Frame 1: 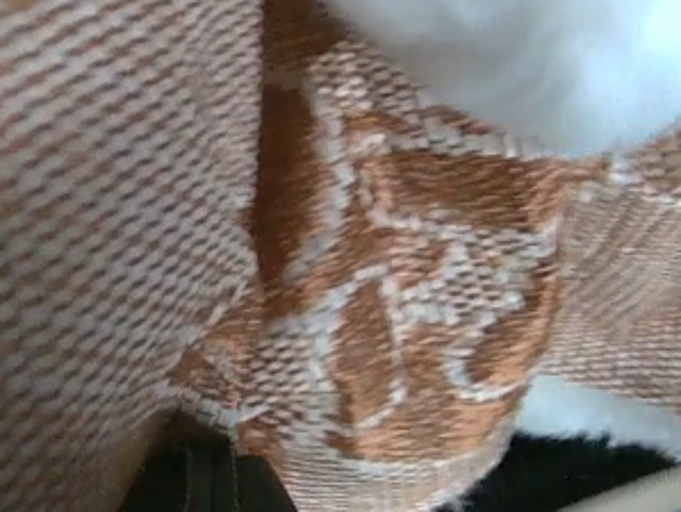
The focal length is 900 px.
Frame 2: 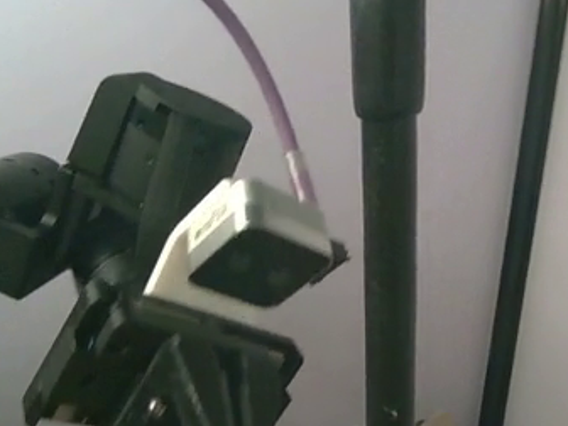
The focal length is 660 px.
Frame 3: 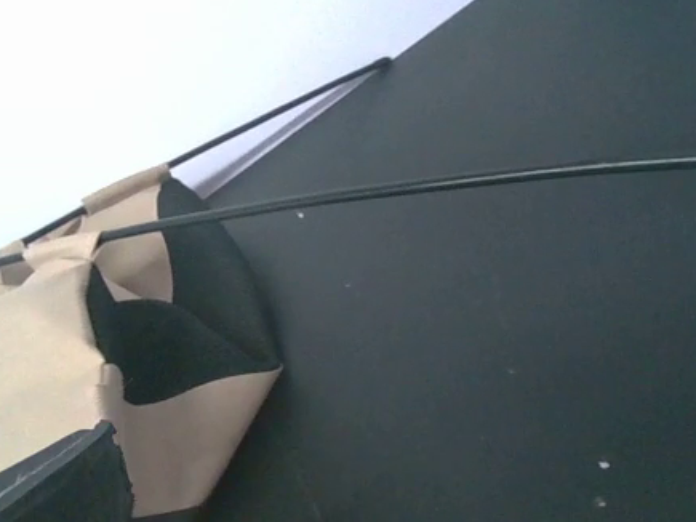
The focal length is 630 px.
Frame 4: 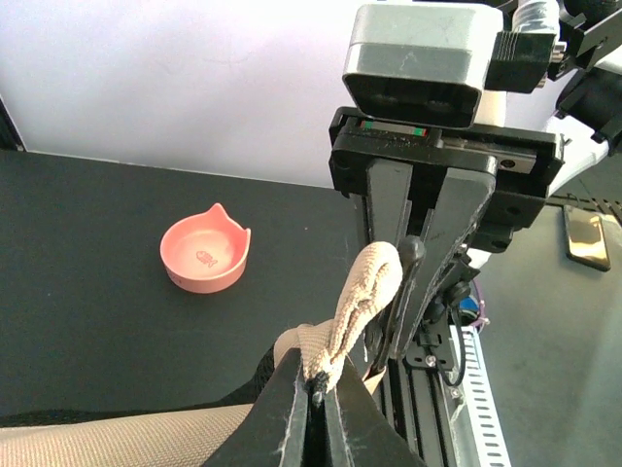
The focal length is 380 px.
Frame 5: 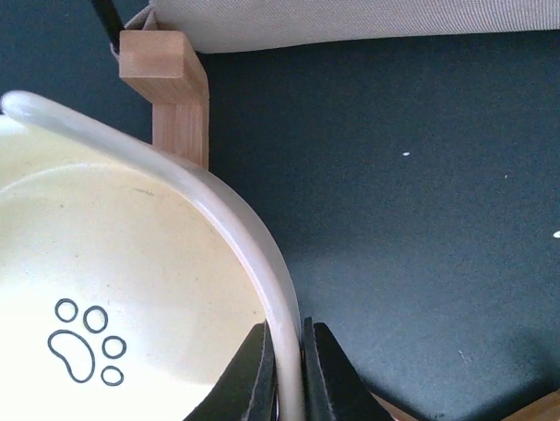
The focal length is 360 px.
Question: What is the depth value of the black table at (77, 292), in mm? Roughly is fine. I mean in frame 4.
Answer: 529 mm

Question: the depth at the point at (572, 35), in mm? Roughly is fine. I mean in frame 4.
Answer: 204 mm

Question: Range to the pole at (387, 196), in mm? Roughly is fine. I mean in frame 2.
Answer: 75 mm

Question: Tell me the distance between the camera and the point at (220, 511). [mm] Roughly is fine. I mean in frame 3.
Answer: 321 mm

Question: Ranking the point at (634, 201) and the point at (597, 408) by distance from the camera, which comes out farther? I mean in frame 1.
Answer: the point at (597, 408)

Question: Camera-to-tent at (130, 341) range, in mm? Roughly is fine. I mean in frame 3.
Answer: 310 mm

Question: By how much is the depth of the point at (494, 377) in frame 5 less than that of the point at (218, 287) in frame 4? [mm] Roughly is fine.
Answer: 395 mm

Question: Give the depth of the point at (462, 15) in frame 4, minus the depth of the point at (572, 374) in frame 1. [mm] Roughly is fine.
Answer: -38 mm

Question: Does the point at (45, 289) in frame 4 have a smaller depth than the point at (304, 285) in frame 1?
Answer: nope

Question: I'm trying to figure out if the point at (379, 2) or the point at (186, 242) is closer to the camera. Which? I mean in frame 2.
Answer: the point at (379, 2)

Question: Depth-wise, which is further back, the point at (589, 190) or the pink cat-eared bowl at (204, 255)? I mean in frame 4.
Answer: the point at (589, 190)

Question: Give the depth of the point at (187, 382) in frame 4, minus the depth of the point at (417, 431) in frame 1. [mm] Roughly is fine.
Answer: 362 mm

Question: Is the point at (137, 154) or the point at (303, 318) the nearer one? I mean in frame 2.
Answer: the point at (137, 154)

